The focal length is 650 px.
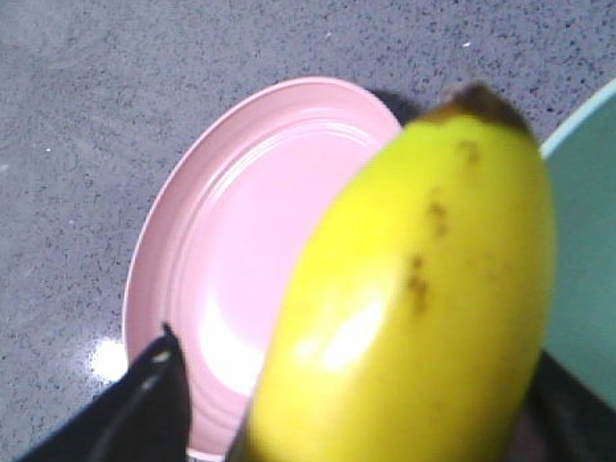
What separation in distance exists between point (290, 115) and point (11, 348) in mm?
302

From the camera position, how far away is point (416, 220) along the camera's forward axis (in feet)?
0.263

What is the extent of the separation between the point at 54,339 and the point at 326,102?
0.890 feet

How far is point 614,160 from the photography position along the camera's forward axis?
17.7cm

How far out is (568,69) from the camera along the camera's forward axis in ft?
0.938

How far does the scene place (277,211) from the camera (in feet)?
1.203

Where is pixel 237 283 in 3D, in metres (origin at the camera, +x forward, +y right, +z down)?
(0.368, -0.040, 0.030)

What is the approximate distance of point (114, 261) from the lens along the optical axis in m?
0.465

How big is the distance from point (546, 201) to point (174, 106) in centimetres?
43.7

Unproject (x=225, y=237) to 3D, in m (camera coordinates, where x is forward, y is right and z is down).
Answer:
(0.387, -0.049, 0.004)

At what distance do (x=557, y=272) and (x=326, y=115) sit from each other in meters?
0.194

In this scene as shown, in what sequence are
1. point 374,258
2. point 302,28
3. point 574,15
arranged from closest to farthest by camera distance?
point 374,258 < point 574,15 < point 302,28

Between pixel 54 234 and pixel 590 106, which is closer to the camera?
pixel 590 106

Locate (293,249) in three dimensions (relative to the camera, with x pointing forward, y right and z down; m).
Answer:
(0.348, -0.008, 0.010)

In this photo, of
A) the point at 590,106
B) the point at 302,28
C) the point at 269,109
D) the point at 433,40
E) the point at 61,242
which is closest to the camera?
the point at 590,106

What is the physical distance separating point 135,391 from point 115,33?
58.1 cm

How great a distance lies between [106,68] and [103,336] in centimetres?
27.5

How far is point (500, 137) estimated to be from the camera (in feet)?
0.277

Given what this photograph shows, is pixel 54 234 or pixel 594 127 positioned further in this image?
pixel 54 234

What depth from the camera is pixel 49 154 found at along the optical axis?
60.2 centimetres

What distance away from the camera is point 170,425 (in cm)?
8.6

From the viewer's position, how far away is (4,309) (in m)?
0.542

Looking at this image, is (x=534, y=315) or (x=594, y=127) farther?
(x=594, y=127)
